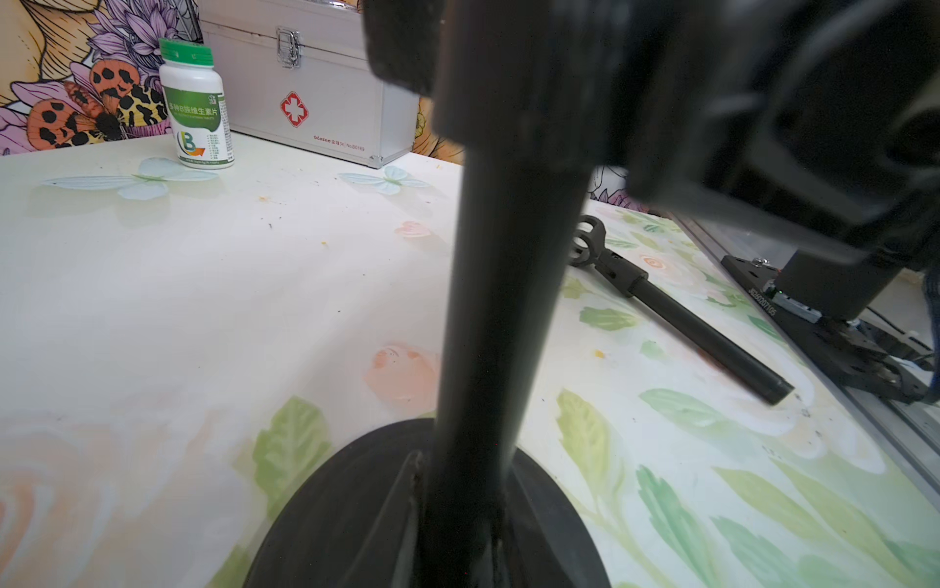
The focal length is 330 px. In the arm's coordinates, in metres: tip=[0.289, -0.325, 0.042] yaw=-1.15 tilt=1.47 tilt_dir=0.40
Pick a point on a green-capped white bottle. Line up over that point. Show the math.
Green-capped white bottle: at (196, 107)
Going straight down, the gripper lands at: (434, 546)
Offset right in the picture ≈ -0.268 m
Offset up in the picture ≈ 0.309 m
Picture right, in the arm's axes = (cos(yaw), sin(yaw)) = (cos(-1.15), sin(-1.15)) = (0.408, -0.913)
Picture up, in the arm's axes = (-sin(yaw), cos(yaw)) = (0.913, 0.408)
Move = offset right × picture right + offset up × picture up = -0.268 × (0.408, -0.913) + 0.309 × (0.913, 0.408) = (0.173, 0.371) m
Target = tip + move = (0.289, -0.325) + (0.173, 0.371) = (0.462, 0.046) m
Length of the move = √(0.173² + 0.371²) = 0.409 m
Lined up to begin with (within 0.02 m)? 0.409 ≥ 0.02, so no
